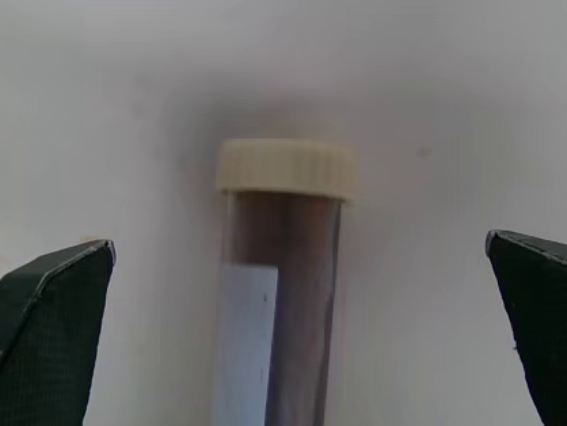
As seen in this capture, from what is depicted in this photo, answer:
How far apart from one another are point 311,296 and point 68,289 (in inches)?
2.48

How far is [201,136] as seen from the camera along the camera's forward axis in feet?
0.499

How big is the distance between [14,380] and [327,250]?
8.2 cm

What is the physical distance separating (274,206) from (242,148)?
17mm

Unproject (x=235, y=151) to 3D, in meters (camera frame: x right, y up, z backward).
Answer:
(-0.012, 0.015, -0.132)

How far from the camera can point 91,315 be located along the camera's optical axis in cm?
8.8

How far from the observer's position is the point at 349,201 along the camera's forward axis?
14.1 cm

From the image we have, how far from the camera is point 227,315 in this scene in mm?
129

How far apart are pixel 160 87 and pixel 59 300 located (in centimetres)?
9.5

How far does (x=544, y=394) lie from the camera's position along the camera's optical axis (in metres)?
0.085

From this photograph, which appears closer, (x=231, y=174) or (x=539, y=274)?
(x=539, y=274)

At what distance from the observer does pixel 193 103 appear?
154mm

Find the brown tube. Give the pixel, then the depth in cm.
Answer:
(271, 341), 12.5 cm

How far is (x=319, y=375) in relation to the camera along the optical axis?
12.9 centimetres

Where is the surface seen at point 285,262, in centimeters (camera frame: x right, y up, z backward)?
(0.0, -1.2, -12.6)

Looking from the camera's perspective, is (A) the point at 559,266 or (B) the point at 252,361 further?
(B) the point at 252,361

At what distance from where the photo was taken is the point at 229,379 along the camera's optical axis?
12.7cm
